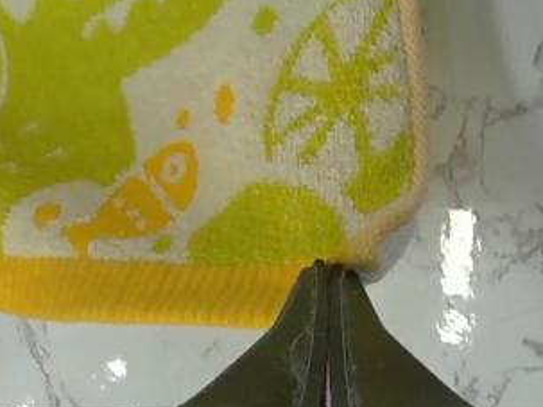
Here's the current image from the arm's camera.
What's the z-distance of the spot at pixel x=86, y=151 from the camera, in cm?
23.8 cm
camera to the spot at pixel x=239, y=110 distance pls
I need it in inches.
8.1 in
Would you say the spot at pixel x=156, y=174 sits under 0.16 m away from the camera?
No
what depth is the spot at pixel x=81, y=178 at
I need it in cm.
23.1 cm
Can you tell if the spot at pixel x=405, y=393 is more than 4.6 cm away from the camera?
Yes
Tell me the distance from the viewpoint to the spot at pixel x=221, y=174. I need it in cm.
20.6 cm
